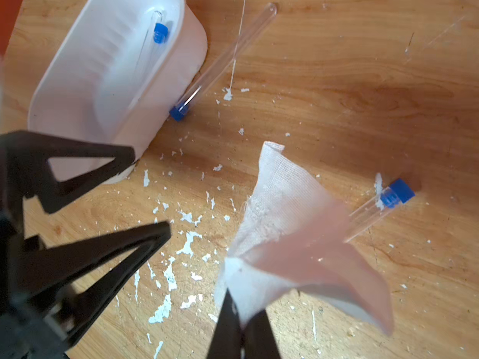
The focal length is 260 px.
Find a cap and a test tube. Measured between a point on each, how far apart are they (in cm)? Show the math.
Cap: pixel (160, 29), depth ≈ 33.5 cm
Test tube: pixel (206, 79), depth ≈ 30.8 cm
Gap across the image ≈ 9.2 cm
Depth gap = 33.5 − 30.8 = 2.7 cm
Distance = √(gap across the image² + depth gap²) = √(9.2² + 2.7²) = 9.6 cm
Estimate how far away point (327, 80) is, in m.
0.246
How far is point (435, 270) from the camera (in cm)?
18.8
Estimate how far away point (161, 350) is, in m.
0.272
